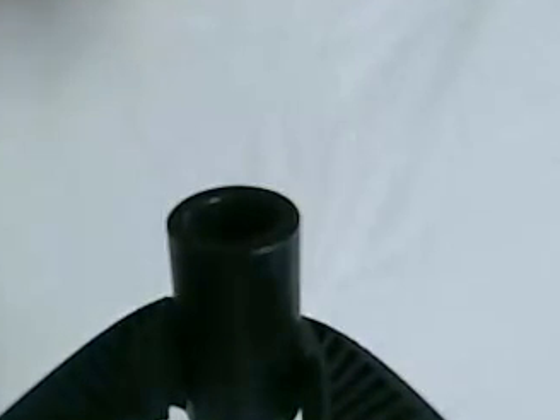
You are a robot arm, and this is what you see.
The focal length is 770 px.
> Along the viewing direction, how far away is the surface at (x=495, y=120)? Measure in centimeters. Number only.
22.2
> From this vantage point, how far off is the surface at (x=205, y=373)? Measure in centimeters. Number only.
12.3
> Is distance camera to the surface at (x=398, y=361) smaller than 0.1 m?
no
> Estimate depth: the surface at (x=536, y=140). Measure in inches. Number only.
8.9
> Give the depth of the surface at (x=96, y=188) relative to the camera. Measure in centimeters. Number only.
20.3
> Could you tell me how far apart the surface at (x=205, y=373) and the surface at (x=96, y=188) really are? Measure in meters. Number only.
0.094
